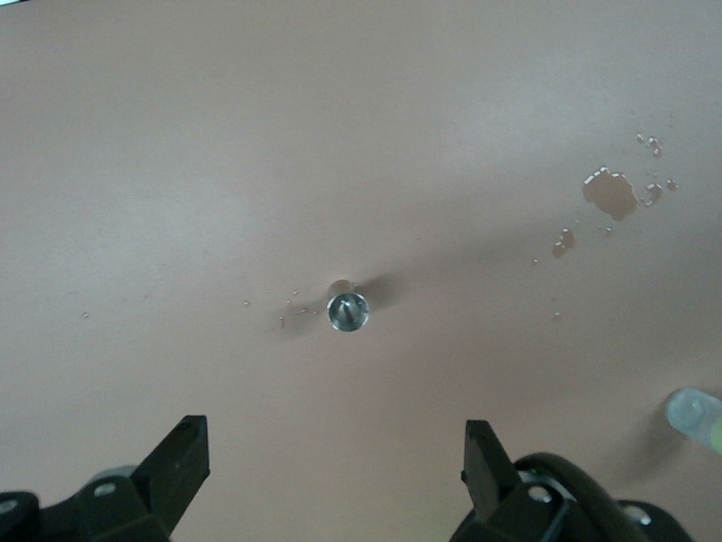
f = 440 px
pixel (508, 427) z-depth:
67.9 centimeters
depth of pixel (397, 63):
58.5 centimeters
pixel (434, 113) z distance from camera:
59.9 centimeters
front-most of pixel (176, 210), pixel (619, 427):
Pixel (176, 210)
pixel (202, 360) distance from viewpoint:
61.4 centimeters
